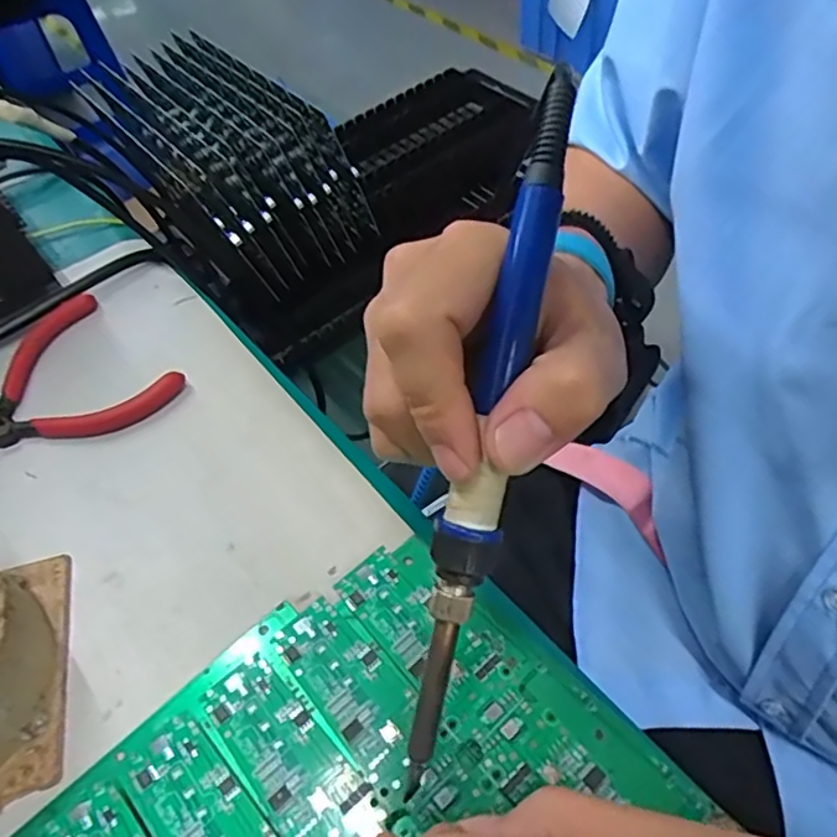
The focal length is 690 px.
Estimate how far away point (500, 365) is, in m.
0.195
